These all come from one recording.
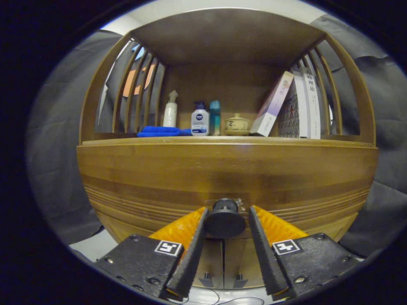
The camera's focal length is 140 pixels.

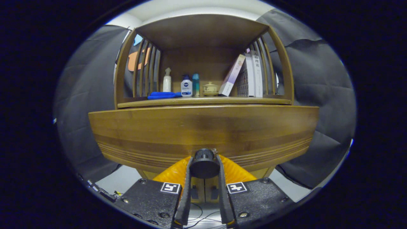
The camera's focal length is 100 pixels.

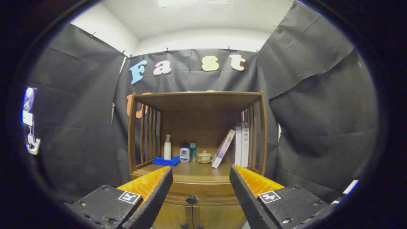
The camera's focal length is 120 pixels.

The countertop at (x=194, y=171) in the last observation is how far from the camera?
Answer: 50.3 centimeters, roughly.
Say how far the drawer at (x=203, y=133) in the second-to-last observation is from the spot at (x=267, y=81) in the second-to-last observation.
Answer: 38.6 centimeters or so.
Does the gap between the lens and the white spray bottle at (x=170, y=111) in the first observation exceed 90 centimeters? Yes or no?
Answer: No.
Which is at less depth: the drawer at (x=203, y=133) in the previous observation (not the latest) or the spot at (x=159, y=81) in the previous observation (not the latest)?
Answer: The drawer at (x=203, y=133) in the previous observation (not the latest) sits closer.
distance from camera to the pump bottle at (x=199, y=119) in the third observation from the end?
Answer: About 44.3 centimeters from the camera.
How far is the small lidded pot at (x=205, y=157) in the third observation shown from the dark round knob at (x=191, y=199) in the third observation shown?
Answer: My estimate is 32.5 centimeters.
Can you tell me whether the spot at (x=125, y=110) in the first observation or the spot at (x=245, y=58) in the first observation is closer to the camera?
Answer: The spot at (x=125, y=110) in the first observation is nearer the lens.
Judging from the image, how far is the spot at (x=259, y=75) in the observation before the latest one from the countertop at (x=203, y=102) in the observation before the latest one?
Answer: ~32.8 centimeters
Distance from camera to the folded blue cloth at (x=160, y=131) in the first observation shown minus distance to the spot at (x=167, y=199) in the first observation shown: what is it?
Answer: Around 22.0 centimeters deeper.
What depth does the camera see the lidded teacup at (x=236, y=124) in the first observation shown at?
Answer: The depth is 39.0 centimeters.
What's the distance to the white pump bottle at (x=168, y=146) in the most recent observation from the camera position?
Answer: Close to 69.6 centimeters.
